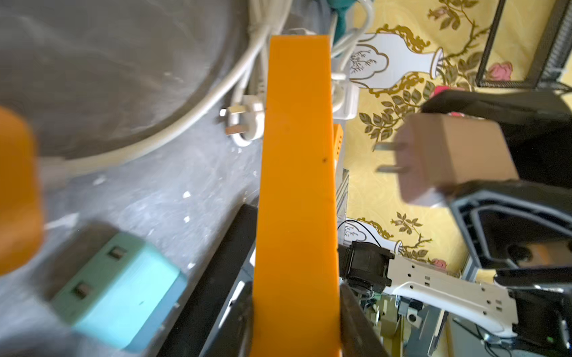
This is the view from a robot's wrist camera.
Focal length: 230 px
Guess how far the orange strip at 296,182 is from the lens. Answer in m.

I'd say 0.086 metres.

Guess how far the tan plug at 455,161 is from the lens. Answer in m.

I'd say 0.095 metres.

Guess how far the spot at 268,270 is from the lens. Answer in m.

I'd say 0.078 metres.

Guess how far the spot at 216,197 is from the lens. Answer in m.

I'd say 0.196 metres.

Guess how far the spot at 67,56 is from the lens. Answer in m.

I'd say 0.097 metres.

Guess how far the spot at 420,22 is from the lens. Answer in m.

I'd say 0.502 metres.

